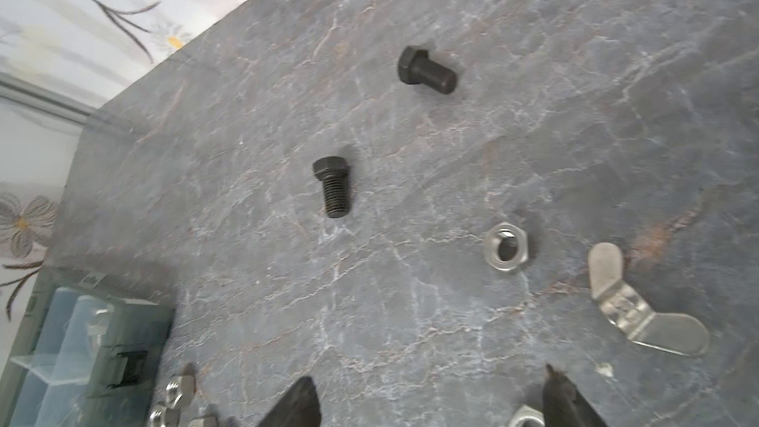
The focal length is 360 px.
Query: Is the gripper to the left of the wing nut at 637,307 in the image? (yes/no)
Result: Yes.
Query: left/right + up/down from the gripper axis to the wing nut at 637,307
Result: Right 89 mm; down 20 mm.
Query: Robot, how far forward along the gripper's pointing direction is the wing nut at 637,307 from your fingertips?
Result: 52 mm.
